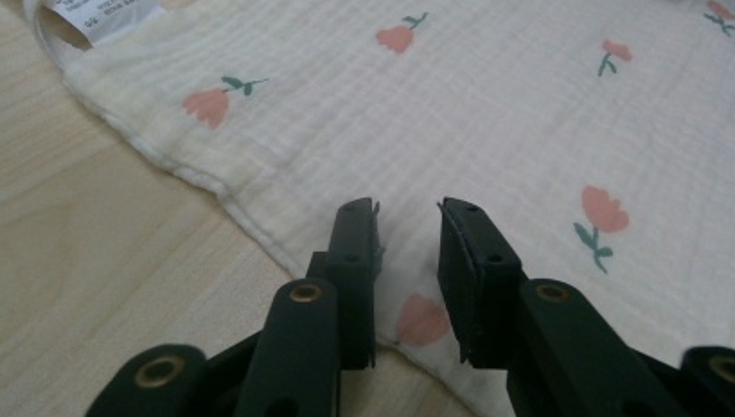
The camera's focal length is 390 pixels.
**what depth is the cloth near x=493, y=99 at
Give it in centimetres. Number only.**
19.5

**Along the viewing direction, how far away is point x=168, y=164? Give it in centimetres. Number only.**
14.8

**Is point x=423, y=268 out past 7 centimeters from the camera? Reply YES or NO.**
YES

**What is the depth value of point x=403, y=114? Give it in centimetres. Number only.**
18.2

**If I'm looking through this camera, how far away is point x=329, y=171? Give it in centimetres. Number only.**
16.0

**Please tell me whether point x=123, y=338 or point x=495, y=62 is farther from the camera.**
point x=495, y=62

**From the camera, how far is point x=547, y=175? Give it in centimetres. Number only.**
17.9

